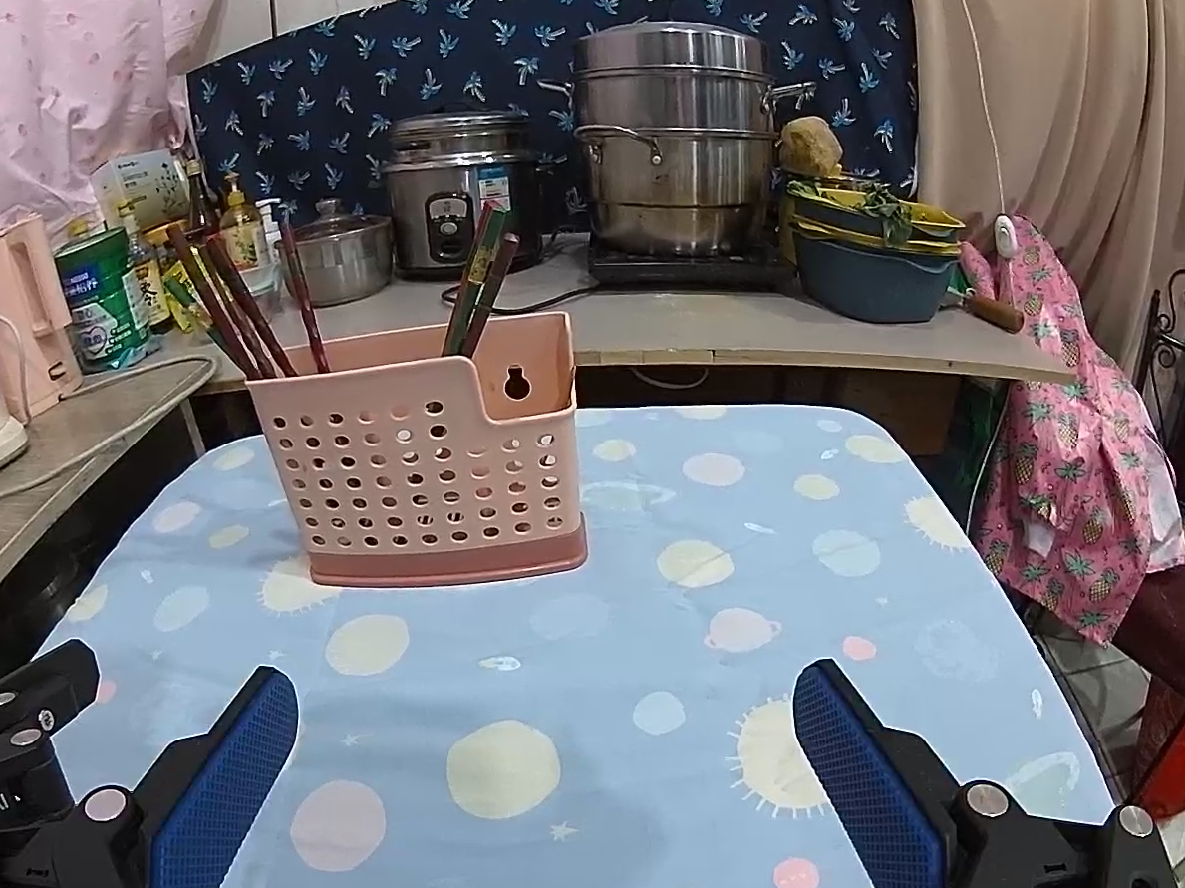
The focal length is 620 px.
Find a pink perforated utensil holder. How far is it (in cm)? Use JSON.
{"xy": [423, 468], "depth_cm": 34.0}
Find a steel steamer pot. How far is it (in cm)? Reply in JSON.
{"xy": [679, 141], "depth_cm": 65.3}
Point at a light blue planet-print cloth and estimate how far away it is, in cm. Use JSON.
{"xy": [594, 628], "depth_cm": 33.8}
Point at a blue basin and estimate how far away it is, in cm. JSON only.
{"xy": [871, 270], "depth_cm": 61.8}
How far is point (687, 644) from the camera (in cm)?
31.9
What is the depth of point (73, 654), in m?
0.130
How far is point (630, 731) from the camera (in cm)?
27.7
